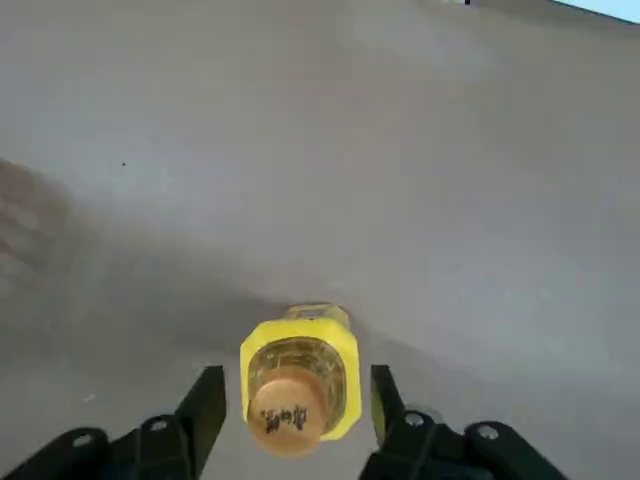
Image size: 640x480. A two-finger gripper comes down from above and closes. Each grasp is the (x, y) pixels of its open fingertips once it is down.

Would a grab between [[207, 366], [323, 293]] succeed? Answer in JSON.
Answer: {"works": false, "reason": "slips"}

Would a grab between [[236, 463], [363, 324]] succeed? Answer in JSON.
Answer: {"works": true}

